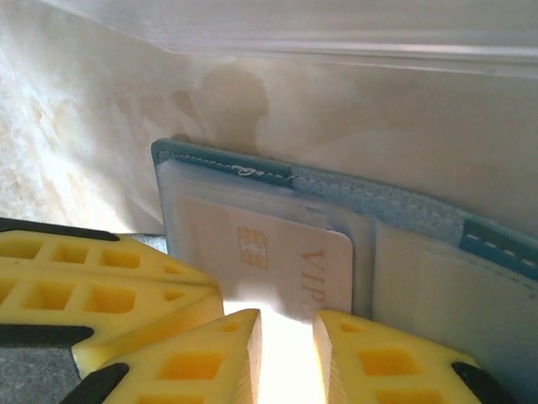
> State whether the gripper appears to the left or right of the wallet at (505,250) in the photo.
left
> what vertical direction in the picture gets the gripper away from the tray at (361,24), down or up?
down
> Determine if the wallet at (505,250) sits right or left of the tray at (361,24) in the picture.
right
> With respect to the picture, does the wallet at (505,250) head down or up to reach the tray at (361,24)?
up
